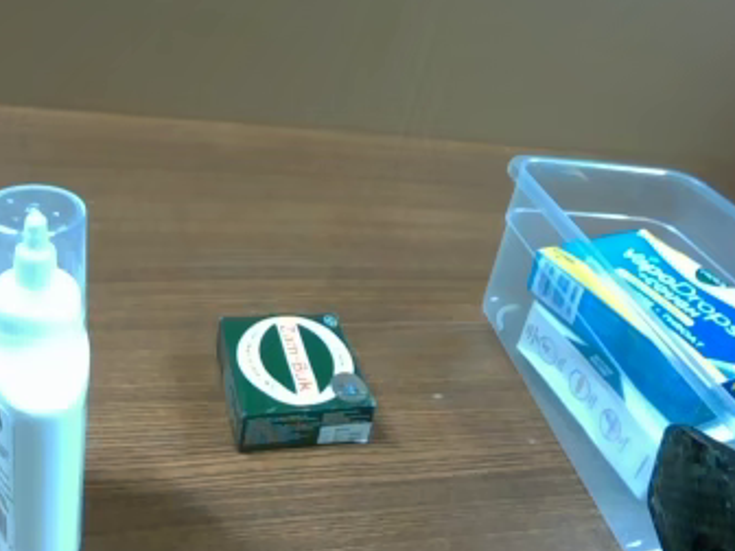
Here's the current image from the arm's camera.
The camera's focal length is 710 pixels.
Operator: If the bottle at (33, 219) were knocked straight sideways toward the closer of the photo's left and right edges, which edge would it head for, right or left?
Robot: left
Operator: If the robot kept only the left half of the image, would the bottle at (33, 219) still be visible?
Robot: yes
